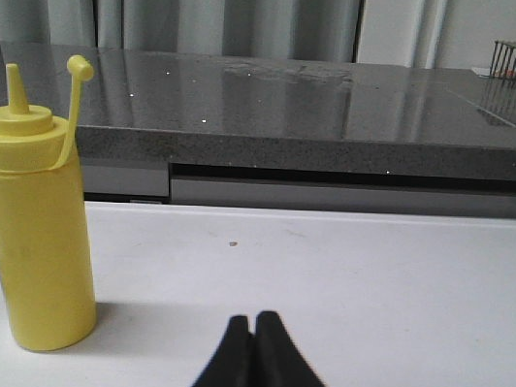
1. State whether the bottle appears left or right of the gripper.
Left.
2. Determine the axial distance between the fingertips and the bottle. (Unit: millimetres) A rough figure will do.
Approx. 192 mm.
